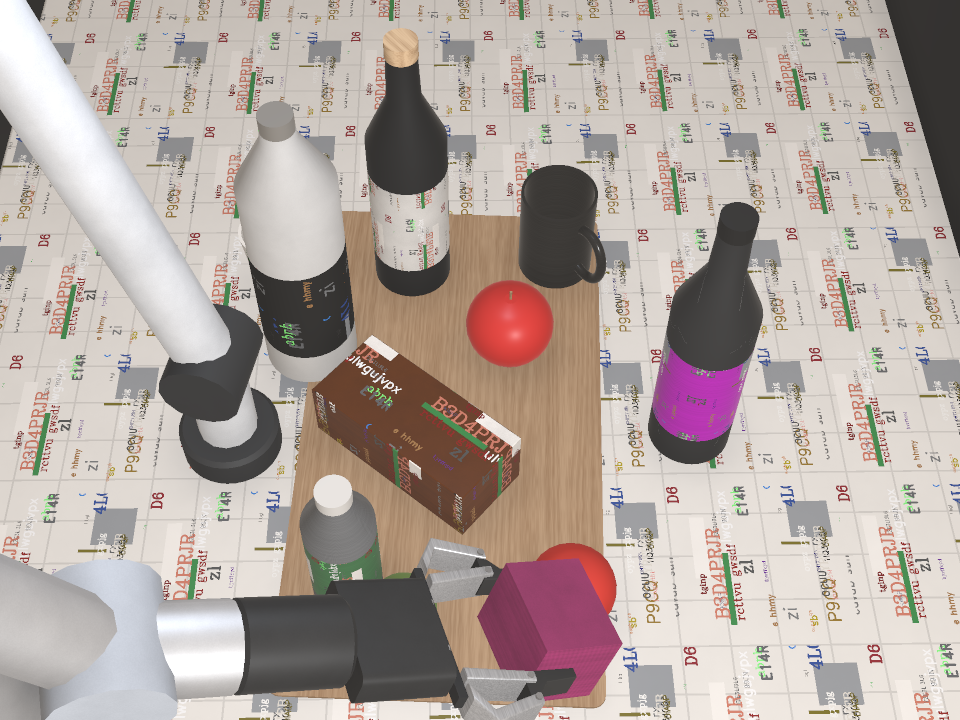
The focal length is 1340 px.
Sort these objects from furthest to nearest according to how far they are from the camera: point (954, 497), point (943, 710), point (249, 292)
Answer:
1. point (249, 292)
2. point (954, 497)
3. point (943, 710)

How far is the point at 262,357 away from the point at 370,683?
60.8 centimetres

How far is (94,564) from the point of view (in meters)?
0.715

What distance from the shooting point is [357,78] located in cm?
154.7

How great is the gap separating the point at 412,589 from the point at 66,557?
19.47 inches

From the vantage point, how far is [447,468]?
1.165m

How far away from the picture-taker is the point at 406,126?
118.7cm

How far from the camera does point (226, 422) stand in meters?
1.182

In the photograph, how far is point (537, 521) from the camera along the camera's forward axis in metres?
1.209

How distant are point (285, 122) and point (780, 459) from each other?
55.0cm

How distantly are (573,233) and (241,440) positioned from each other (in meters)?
0.373

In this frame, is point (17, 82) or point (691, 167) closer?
point (17, 82)

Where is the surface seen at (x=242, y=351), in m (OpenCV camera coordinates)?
(-0.201, -0.007, 1.136)

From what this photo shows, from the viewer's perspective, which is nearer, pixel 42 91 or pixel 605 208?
pixel 42 91

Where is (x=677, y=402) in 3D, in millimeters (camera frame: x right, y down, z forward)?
(173, 37, 1179)

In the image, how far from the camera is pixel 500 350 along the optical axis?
1.259 metres

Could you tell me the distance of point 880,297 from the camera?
136.4 cm

